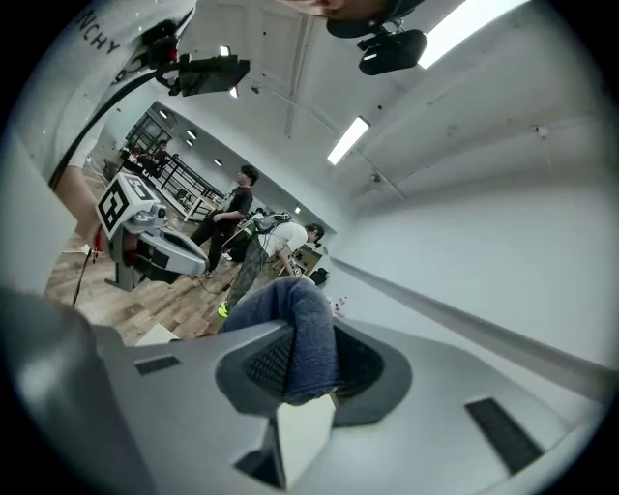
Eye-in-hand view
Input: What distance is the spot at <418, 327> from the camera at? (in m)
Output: roughly 1.102 metres
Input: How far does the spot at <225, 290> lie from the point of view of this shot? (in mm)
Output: roughly 1797 millimetres
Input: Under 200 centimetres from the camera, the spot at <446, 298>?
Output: yes
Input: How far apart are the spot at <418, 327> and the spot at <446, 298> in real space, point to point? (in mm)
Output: roughly 376 millimetres
